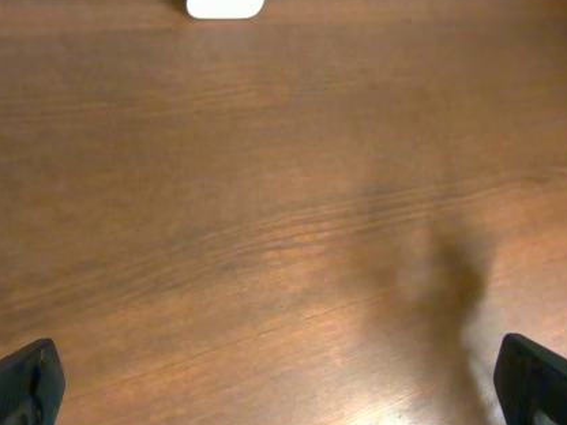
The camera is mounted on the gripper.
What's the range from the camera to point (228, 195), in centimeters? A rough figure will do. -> 44 centimeters
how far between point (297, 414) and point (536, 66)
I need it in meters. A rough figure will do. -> 0.64 meters
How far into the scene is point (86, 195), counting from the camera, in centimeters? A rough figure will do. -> 40 centimeters
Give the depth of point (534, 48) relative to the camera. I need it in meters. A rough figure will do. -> 0.71 meters
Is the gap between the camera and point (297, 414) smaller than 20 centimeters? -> no
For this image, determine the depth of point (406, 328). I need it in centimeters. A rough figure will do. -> 47 centimeters
